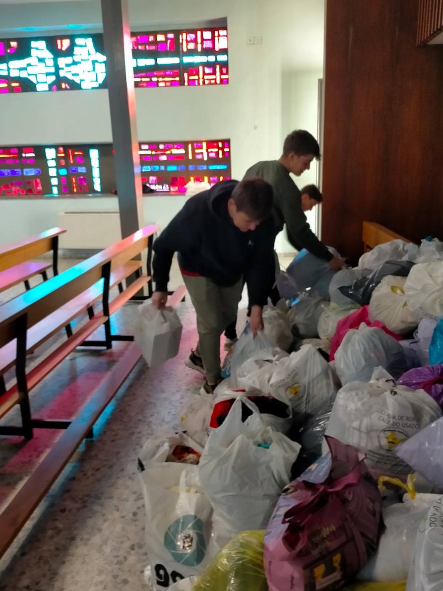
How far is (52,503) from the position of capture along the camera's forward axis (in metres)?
1.85

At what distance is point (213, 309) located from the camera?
2.37m

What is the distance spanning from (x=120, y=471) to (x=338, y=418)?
110 cm

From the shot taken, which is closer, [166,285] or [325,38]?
[166,285]

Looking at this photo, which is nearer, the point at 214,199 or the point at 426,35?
the point at 214,199

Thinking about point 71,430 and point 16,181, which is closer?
point 71,430

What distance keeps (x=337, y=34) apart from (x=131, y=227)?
2.30 metres

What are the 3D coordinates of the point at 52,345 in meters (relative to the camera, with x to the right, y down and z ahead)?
(-1.19, 0.35, 3.46)

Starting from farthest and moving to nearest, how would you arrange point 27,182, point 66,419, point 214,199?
point 27,182
point 66,419
point 214,199

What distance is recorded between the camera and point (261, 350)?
2137 millimetres

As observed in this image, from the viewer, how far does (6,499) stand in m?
1.90

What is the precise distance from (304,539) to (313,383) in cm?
83

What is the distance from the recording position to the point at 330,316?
2494 millimetres

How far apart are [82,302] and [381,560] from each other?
2.48 metres

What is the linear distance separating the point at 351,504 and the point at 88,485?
1296 mm

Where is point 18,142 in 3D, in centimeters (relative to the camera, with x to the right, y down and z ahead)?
(-261, -197, 629)

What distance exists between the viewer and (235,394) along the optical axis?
1636 millimetres

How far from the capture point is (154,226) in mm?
4317

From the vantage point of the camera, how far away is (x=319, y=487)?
98 cm

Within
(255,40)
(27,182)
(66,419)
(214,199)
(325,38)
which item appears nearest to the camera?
(214,199)

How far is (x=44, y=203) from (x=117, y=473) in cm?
519

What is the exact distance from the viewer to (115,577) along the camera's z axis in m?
1.51

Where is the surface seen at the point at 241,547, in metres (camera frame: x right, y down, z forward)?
(0.04, 0.55, 1.05)
